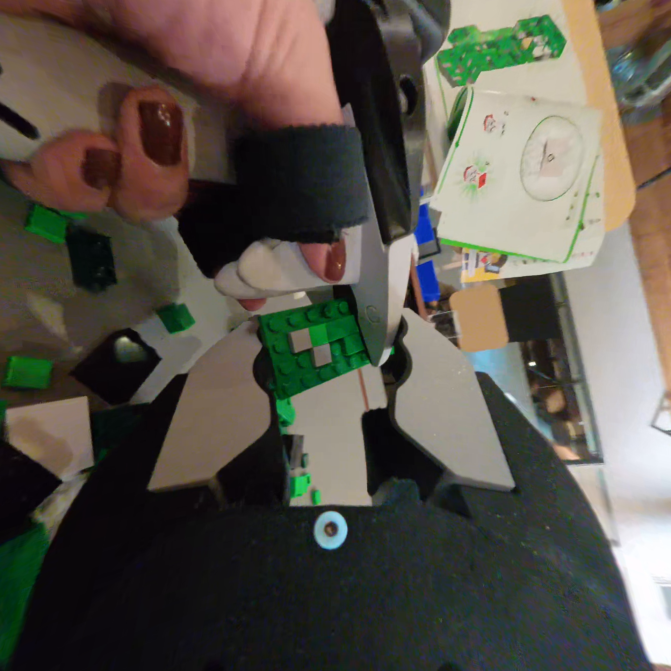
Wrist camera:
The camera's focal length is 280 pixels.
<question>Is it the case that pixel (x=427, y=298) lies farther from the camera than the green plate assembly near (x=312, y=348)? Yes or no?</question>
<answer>Yes.</answer>
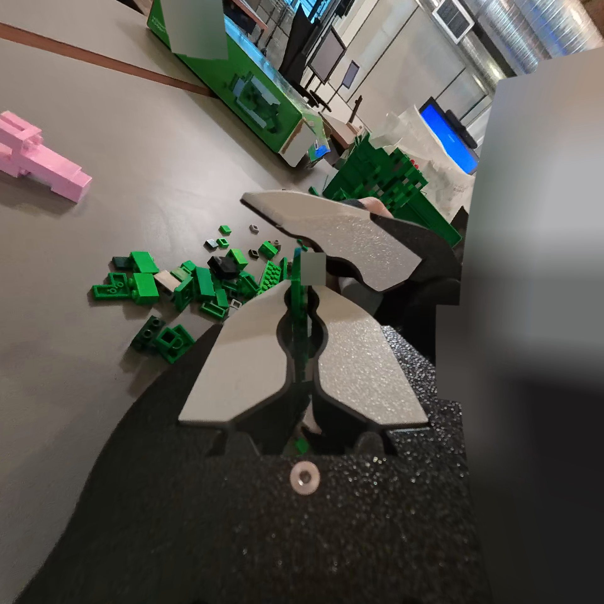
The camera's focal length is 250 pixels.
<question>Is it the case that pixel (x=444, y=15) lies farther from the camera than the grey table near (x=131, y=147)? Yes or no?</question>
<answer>Yes.</answer>
